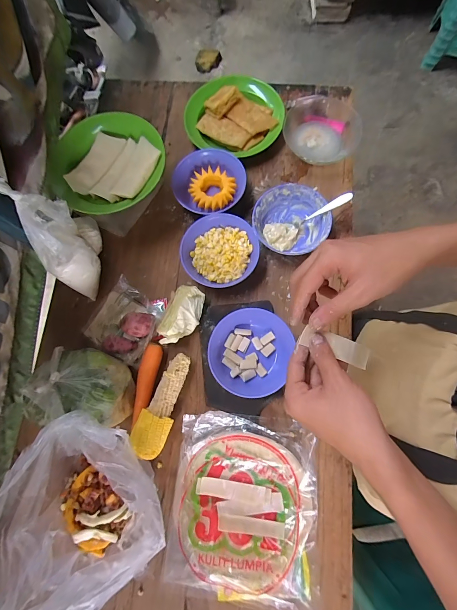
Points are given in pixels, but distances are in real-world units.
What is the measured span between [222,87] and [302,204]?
0.344 m

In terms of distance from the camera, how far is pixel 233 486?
0.521m

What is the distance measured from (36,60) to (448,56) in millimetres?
2499

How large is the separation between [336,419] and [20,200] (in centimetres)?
54.0

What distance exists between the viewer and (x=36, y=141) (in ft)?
2.945

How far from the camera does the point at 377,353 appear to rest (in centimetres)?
44.5

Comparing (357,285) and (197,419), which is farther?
(197,419)

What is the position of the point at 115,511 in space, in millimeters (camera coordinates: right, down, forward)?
(-188, 343, 508)

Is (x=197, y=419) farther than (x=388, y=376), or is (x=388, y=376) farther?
(x=197, y=419)

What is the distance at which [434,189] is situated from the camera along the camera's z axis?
1.720m

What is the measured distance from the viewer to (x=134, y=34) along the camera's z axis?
2.158m

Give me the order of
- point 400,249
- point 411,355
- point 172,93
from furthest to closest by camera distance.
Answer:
1. point 172,93
2. point 411,355
3. point 400,249

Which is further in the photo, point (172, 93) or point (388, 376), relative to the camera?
point (172, 93)

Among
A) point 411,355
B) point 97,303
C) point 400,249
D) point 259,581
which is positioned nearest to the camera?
point 400,249

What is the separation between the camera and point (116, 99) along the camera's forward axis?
32.71 inches

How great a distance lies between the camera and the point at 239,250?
609 mm

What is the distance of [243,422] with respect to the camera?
528mm

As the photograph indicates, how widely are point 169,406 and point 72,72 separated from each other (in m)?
2.078

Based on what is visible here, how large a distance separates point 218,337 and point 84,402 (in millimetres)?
240

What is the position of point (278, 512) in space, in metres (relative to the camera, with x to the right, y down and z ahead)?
(0.084, 0.345, 0.507)

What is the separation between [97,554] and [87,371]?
12.01 inches

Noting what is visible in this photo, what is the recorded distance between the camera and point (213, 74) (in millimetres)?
2354

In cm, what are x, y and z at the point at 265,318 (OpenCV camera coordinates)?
(6.6, 2.4, 54.8)
